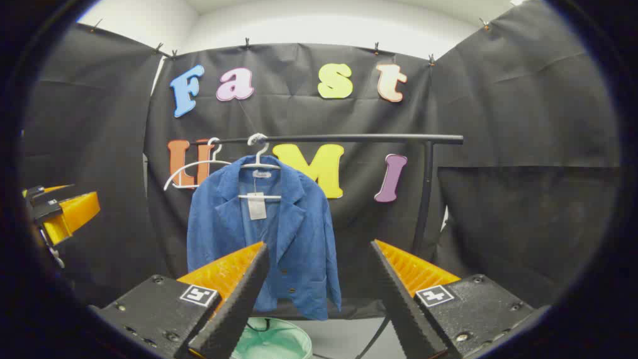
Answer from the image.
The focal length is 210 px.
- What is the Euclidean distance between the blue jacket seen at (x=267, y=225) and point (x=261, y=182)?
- The distance is about 0.15 meters.
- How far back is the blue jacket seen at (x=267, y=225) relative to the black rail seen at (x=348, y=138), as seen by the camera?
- Looks like 0.18 meters.
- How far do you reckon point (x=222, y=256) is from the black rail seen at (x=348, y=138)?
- Around 0.52 meters, point to point.
